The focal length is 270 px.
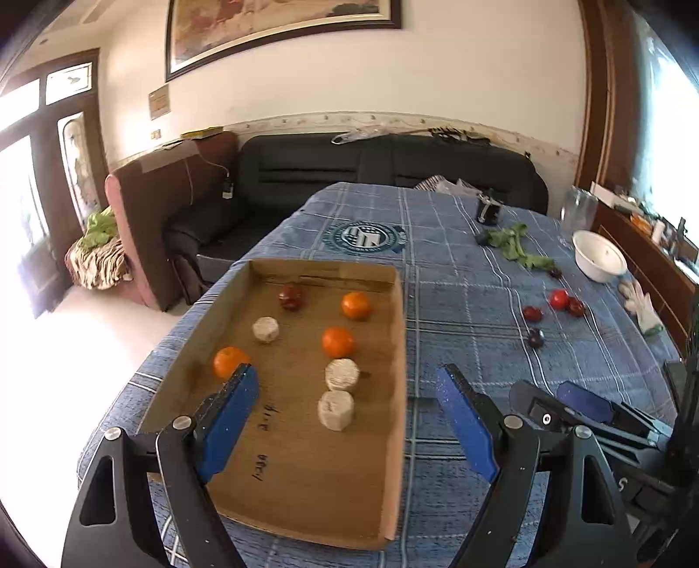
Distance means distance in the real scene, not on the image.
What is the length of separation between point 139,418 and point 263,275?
0.822 ft

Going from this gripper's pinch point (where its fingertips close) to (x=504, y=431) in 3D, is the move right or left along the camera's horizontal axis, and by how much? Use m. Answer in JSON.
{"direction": "right", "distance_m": 0.050}

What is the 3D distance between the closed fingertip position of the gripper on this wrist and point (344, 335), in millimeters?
132

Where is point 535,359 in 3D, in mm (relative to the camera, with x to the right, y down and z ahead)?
(226, 80, 259)

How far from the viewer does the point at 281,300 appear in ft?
1.022

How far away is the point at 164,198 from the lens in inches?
45.49

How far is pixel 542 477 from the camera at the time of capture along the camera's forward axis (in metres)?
0.150

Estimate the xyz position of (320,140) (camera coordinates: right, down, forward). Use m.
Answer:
(-0.159, -0.866, 1.342)

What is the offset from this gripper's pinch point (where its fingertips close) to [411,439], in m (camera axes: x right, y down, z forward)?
(0.055, 0.090, 0.071)

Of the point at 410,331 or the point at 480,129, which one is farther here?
the point at 480,129

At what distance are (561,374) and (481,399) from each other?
266 mm

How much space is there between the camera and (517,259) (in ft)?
1.414

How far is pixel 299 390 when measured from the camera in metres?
0.236

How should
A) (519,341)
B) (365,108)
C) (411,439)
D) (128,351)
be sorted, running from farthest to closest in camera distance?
(365,108)
(128,351)
(519,341)
(411,439)

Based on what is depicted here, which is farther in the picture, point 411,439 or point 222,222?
point 222,222

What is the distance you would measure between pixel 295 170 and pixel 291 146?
15.8cm

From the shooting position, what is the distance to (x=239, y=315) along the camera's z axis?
0.316m

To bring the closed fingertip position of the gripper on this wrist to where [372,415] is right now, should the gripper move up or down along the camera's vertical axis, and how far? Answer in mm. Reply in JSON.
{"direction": "down", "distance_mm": 72}

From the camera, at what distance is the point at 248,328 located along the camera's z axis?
300 millimetres

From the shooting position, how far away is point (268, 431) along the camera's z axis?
201 mm

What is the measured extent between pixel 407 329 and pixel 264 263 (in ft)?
0.680

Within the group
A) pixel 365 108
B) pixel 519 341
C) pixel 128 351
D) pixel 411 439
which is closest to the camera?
pixel 411 439

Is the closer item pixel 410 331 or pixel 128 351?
pixel 410 331

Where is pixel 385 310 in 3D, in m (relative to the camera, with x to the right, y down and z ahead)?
(0.046, 0.021, 0.328)

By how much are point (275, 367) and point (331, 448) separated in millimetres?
100

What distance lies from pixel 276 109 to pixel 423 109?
952 millimetres

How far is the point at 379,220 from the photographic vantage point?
0.551 m
